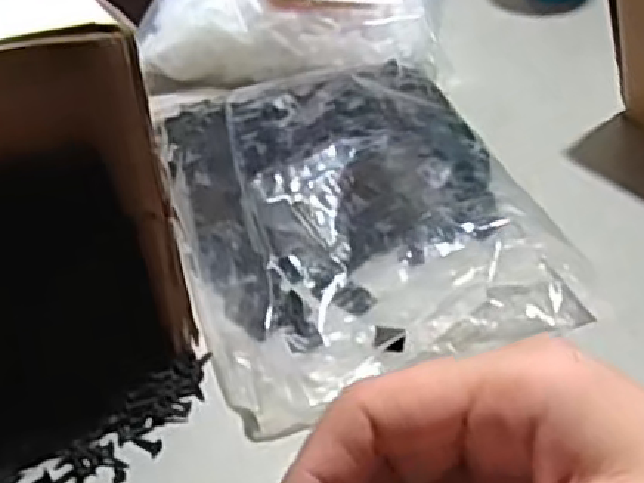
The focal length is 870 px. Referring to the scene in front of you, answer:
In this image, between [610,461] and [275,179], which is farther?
[275,179]

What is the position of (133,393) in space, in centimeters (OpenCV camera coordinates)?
(-8.1, 6.5, 37.4)

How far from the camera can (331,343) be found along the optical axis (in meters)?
0.40

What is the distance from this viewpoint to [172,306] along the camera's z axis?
1.231 feet

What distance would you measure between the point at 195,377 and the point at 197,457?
0.04 m

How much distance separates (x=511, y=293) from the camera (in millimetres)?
424

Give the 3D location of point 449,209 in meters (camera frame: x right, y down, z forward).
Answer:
(0.057, -0.015, 0.392)

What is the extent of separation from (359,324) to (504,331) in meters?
0.07

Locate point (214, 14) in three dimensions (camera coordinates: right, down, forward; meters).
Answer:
(-0.072, -0.153, 0.579)

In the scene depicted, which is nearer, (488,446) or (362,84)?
(488,446)

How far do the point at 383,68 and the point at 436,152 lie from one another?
11.7 centimetres

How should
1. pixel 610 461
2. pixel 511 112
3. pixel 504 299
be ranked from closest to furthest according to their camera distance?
pixel 610 461 < pixel 504 299 < pixel 511 112

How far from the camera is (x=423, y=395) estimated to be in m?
0.22

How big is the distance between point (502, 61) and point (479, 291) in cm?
23.4

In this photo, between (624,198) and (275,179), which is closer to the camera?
(275,179)

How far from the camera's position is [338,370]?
387 millimetres

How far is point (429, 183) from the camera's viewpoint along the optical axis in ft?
1.34

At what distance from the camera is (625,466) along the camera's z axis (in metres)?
0.20

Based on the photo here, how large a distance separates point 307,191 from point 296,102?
0.310ft

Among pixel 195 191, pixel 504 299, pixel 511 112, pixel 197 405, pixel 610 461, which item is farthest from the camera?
pixel 511 112

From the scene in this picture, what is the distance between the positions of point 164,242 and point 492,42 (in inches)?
14.02

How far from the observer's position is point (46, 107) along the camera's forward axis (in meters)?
0.39

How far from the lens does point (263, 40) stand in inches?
22.63
